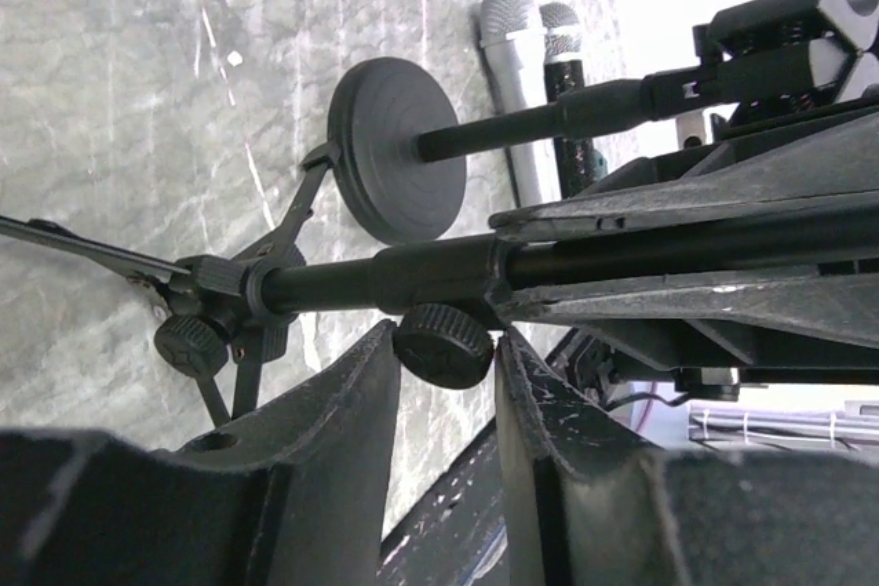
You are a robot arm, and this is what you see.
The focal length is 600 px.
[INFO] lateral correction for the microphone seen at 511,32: right
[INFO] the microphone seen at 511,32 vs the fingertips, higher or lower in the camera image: higher
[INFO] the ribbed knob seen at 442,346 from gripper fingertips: 23 mm
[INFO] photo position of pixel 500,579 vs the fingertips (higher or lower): lower
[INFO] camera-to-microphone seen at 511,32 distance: 418 mm
